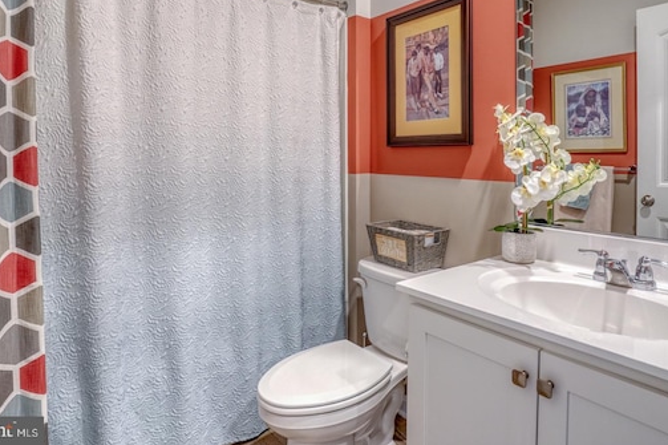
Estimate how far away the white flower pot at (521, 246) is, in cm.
128.4
